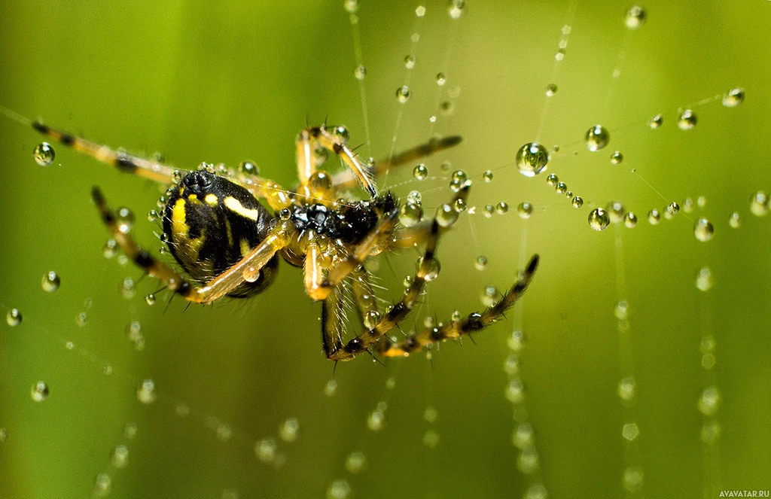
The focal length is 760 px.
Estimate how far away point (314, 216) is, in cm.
3.3
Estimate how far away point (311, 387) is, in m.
0.041
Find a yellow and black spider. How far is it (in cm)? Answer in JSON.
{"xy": [291, 232], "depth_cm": 3.2}
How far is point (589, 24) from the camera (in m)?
0.039
